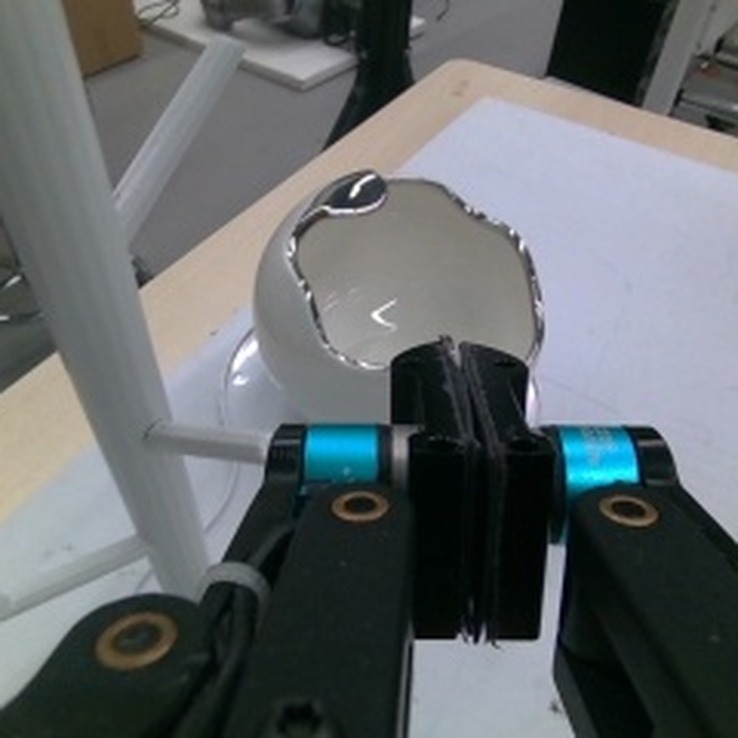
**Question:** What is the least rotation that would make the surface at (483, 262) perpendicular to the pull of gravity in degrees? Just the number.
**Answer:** 64

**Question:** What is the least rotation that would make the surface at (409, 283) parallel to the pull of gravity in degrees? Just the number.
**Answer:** 26

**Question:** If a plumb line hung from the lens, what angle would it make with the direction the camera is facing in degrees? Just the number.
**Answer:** 43

